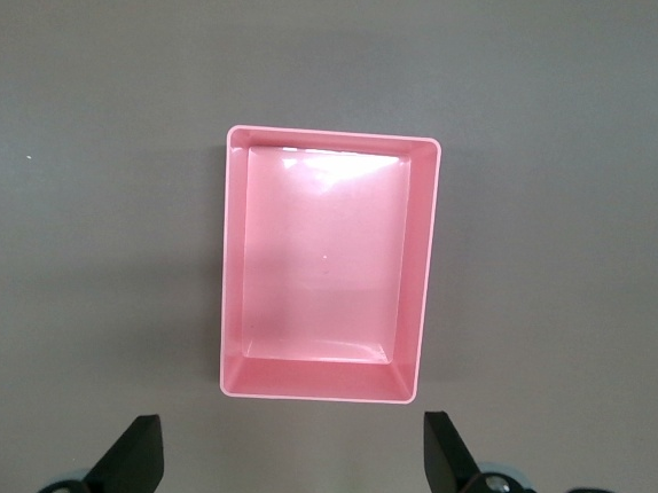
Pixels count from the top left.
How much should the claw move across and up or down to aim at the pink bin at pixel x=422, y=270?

135 millimetres right, 3 millimetres up

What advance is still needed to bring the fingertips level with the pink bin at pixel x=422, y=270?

372 millimetres

